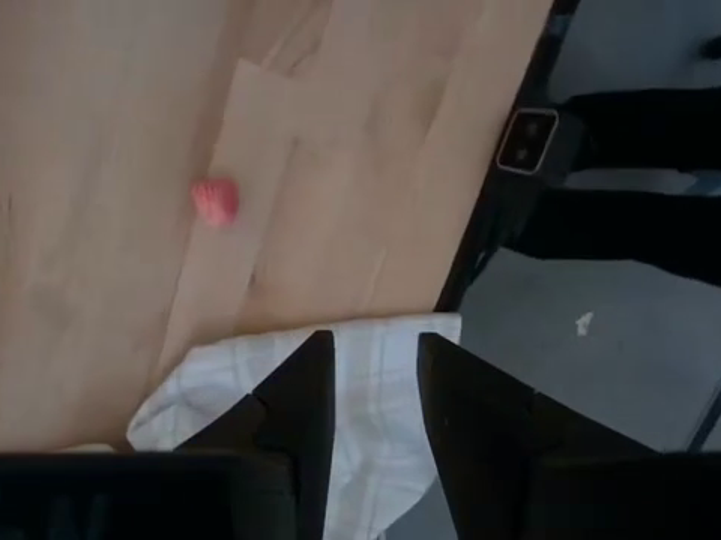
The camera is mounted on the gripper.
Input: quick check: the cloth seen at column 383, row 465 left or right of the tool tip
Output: right
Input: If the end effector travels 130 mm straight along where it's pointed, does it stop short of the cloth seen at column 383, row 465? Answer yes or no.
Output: Yes.
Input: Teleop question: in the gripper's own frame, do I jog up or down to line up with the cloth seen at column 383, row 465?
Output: Down.
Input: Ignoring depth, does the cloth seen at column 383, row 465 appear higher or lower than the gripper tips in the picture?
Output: Lower.
